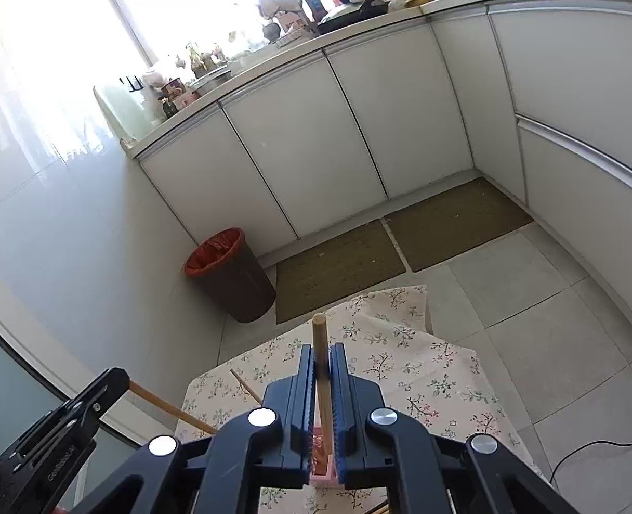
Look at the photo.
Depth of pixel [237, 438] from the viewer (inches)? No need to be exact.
About 3 inches

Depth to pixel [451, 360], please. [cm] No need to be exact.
About 47 centimeters

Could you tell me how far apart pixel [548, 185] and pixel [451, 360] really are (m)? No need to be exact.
About 0.61 meters

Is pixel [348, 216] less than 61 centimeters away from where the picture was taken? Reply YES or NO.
NO

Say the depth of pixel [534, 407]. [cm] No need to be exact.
About 53 centimeters

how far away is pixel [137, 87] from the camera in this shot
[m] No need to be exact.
About 1.22 meters

